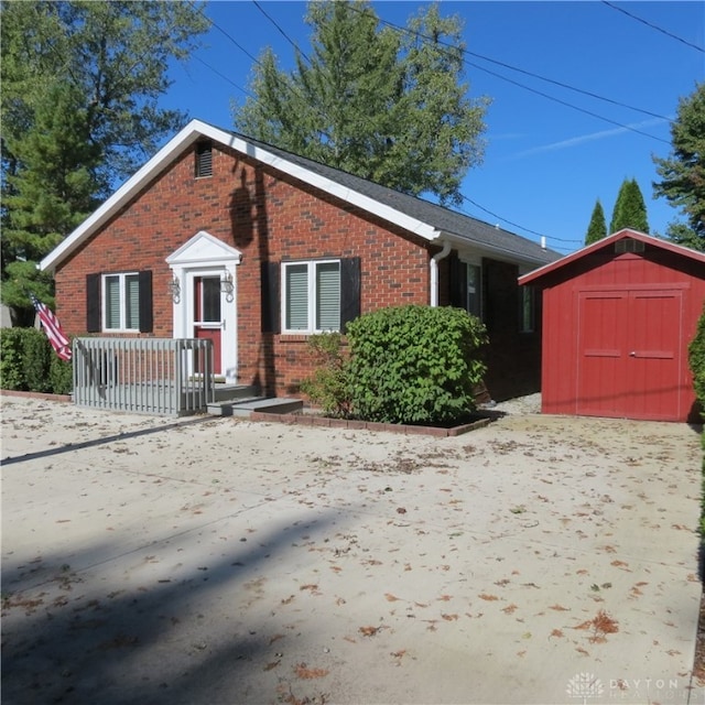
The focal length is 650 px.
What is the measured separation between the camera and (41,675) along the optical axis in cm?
280

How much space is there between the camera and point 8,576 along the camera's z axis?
3.88 meters

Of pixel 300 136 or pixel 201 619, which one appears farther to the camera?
pixel 300 136

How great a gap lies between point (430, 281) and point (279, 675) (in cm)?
800

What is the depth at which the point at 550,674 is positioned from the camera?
9.28ft

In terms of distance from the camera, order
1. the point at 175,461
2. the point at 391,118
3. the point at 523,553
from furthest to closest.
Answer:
the point at 391,118 → the point at 175,461 → the point at 523,553

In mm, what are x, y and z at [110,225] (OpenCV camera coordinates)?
(-5252, -2764, 14039)

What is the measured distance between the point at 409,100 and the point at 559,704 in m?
32.4

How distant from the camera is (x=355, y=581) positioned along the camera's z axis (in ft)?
12.5

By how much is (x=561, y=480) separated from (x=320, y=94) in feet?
97.6

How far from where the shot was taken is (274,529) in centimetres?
474

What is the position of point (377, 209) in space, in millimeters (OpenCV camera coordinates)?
(401, -2305, 10445)

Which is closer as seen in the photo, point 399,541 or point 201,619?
point 201,619

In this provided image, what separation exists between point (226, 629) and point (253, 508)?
205 cm

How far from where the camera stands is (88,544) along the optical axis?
14.6ft

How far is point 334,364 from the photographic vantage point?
32.8ft

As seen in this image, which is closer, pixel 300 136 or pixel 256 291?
pixel 256 291

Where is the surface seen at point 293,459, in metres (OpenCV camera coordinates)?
(-0.65, 1.18, 7.11)

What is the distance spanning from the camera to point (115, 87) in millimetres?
27578

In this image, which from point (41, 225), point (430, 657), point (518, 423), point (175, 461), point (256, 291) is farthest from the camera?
point (41, 225)

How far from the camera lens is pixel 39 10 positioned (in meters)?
25.4

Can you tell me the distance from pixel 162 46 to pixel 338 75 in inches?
338

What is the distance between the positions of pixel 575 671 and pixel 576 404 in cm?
805
